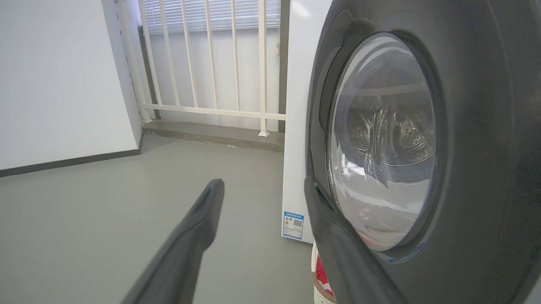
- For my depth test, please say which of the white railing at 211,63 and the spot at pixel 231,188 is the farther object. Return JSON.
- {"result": "white railing at 211,63"}
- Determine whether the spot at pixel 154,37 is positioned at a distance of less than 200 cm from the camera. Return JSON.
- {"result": true}
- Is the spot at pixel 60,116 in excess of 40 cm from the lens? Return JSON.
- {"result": true}
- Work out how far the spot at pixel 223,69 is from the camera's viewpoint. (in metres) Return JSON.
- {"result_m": 1.339}
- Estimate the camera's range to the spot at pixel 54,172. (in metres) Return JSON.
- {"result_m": 1.026}
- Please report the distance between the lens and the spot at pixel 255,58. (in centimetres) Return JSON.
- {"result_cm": 124.6}
